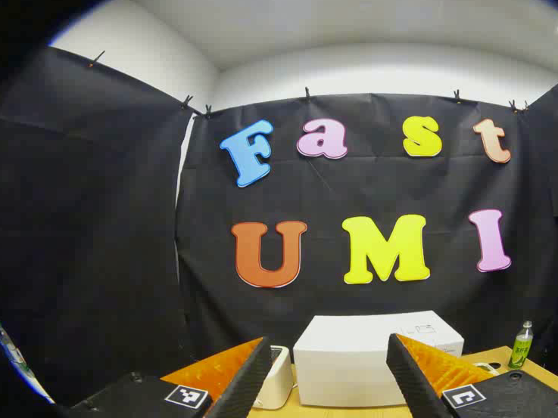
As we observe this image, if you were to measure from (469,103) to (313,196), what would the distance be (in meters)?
0.990

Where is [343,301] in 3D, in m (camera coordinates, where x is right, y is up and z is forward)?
(0.231, -0.396, 0.819)

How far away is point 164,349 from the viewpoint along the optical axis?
77.7 centimetres

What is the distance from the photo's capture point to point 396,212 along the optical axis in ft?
2.811

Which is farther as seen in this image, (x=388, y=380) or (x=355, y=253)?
(x=355, y=253)

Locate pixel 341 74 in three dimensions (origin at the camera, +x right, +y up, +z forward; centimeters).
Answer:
(27.7, 81.9, 106.8)

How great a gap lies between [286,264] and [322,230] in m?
0.201

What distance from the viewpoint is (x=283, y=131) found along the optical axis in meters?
1.027

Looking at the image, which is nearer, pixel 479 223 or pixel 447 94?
pixel 479 223

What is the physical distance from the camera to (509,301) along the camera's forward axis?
57.9 centimetres

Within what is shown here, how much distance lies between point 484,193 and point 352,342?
0.861 m

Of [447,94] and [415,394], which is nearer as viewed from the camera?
[415,394]

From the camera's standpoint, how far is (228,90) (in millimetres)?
1235

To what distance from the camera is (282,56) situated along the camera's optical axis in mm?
1548

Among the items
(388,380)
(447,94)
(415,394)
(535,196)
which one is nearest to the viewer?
(415,394)

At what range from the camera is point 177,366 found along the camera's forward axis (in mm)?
787

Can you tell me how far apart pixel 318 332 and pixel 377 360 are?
0.168 metres

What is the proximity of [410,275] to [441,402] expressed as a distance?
87.2 centimetres

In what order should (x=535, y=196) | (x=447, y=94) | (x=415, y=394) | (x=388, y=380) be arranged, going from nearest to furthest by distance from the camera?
(x=415, y=394) → (x=388, y=380) → (x=535, y=196) → (x=447, y=94)

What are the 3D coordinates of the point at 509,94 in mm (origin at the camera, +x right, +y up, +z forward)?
(1351, 929, 831)

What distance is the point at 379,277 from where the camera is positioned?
81.1cm

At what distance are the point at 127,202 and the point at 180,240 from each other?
30.7 cm

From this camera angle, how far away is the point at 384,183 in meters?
0.890
